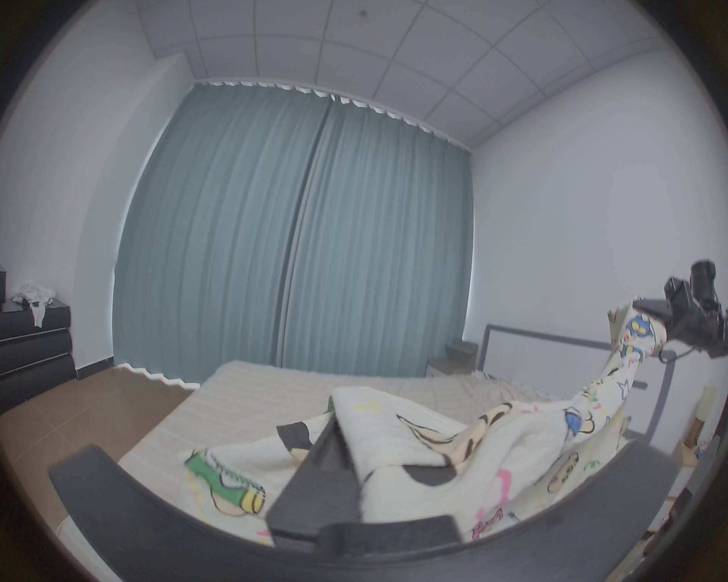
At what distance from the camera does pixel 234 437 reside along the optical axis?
476 millimetres

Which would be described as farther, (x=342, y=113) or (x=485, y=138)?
(x=485, y=138)

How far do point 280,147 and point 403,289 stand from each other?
5.267 feet

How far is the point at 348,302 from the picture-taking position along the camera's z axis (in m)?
1.53

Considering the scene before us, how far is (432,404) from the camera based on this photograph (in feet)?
3.15

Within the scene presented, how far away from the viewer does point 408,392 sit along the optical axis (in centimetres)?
109.7

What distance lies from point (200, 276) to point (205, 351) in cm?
57.1

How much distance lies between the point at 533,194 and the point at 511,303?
94.1 cm

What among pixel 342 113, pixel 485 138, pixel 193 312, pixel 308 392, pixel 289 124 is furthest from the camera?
pixel 485 138

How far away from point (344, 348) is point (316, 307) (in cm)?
38.8

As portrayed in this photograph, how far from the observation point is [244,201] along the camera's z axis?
1282 mm

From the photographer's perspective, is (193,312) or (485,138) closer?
(193,312)

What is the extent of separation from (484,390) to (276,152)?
232.0cm

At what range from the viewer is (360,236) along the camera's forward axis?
5.094 feet

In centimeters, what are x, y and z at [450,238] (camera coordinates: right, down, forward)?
(86.4, -52.7, 182.3)

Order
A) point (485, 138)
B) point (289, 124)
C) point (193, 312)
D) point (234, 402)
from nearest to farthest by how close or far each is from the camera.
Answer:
point (234, 402)
point (193, 312)
point (289, 124)
point (485, 138)

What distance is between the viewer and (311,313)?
4.739ft

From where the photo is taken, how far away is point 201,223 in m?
1.19

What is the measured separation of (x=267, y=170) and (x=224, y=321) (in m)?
1.22

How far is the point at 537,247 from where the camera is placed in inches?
46.08

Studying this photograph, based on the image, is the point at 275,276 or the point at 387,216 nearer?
the point at 275,276

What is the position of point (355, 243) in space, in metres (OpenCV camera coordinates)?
(-0.064, -0.383, 1.541)

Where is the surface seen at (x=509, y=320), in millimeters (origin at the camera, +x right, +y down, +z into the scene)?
(1190, 244, 1370)
